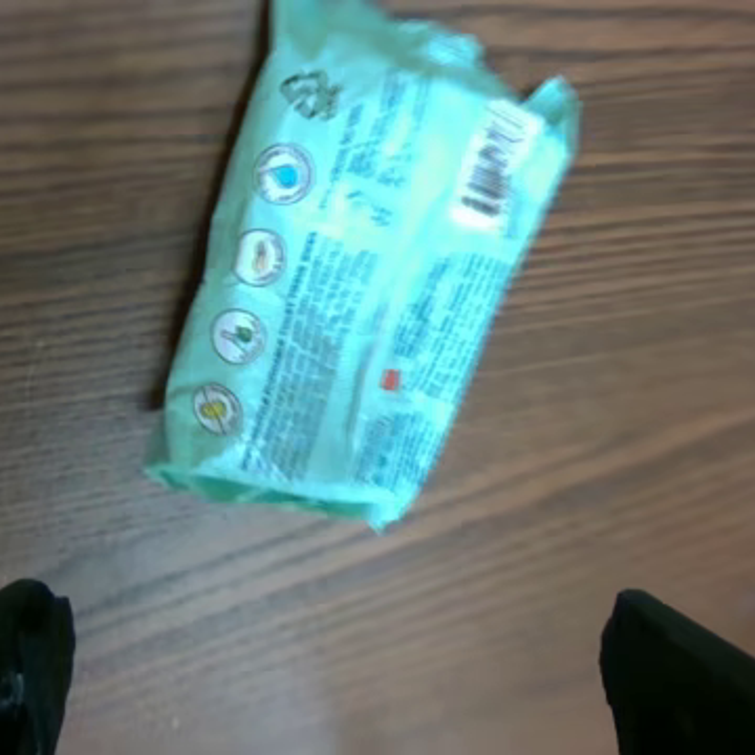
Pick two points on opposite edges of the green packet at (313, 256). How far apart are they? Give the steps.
True span ≈ 7.3 cm
Edge pixels: (212, 229), (495, 307)
Span in the image = sqrt((495 - 212)^2 + (307 - 229)^2) = 294 px
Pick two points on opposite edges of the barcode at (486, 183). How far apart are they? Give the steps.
True span ≈ 2.9 cm
Edge pixels: (471, 226), (514, 105)
Span in the image = sqrt((514 - 471)^2 + (226 - 105)^2) = 128 px
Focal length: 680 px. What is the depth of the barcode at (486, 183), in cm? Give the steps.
Depth = focal length * true span / span in the image = 680 * 2.9 / 128 = 15.4 cm
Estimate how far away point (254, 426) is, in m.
0.165
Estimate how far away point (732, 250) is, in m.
0.207
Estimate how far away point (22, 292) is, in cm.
16.9
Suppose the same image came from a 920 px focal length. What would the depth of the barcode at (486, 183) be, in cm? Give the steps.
Depth = focal length * true span / span in the image = 920 * 2.9 / 128 = 20.8 cm
